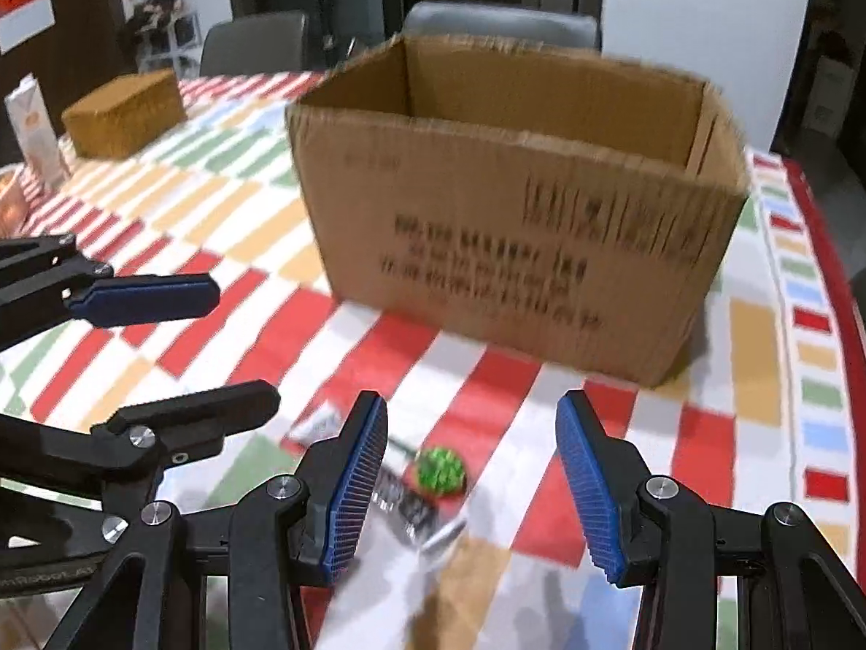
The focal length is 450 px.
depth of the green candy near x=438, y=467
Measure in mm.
It's about 208 mm away.
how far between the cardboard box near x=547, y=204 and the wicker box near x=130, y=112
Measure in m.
About 0.68 m.
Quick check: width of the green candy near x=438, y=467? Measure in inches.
1 in
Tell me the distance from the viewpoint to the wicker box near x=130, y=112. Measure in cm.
The camera is 51 cm from the wicker box near x=130, y=112.
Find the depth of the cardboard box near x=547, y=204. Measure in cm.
Its depth is about 19 cm.
